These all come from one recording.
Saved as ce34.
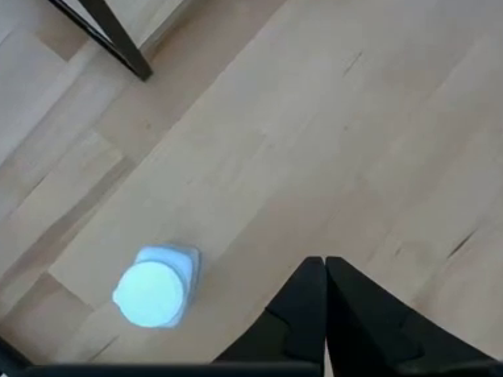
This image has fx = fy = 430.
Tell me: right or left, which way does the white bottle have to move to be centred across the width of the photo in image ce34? right
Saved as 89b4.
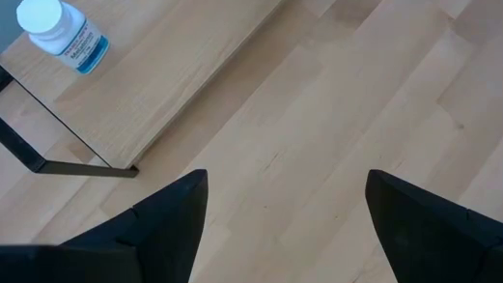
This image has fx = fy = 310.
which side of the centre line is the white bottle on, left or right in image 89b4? left
